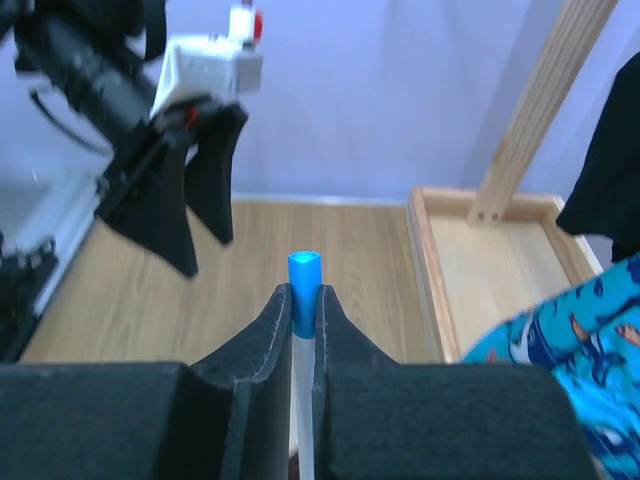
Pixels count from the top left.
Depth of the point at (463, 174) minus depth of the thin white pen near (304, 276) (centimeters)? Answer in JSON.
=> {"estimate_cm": 53.6}
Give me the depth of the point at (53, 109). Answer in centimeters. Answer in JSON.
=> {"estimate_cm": 59.6}
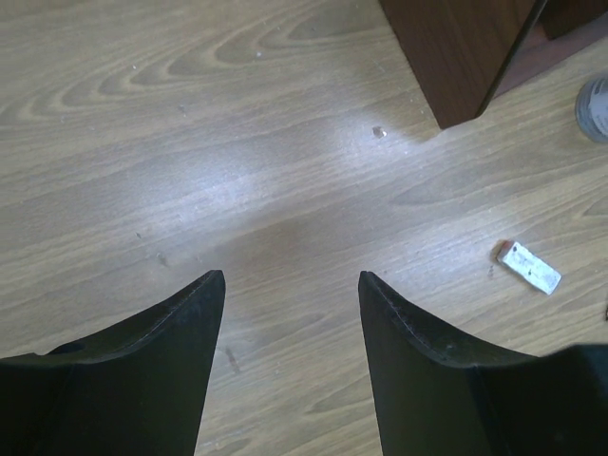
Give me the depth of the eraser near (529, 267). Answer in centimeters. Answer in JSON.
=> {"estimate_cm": 30.7}
